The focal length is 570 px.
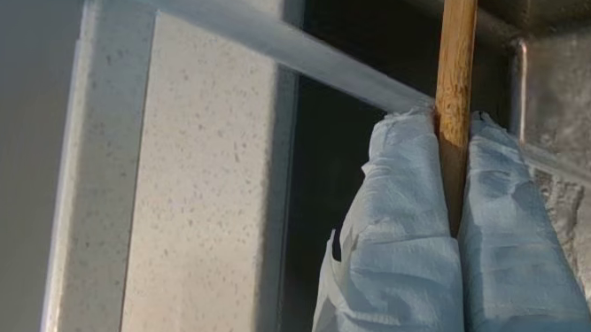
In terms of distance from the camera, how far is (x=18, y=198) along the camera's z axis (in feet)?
1.354

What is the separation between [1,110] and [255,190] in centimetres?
20.1

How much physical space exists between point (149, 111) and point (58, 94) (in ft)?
0.200

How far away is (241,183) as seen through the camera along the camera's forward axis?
327 millimetres

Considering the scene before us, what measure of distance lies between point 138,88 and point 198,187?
11.1cm

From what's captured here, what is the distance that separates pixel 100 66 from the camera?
0.425 metres

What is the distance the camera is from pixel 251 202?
317 mm

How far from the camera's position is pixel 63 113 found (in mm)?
425

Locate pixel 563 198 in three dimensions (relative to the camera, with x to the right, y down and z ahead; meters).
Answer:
(0.196, 0.024, 0.393)

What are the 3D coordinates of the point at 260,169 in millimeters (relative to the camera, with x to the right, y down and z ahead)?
(-17, 2, 314)

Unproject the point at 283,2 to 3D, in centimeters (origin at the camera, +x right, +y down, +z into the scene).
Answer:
(-0.6, -9.2, 32.3)

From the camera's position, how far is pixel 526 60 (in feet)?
1.393

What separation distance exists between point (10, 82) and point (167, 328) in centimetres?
19.6

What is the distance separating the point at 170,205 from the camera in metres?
0.384

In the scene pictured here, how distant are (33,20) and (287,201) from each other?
0.770 ft

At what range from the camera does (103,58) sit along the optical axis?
1.399 ft

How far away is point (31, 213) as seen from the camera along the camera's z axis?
0.415 meters
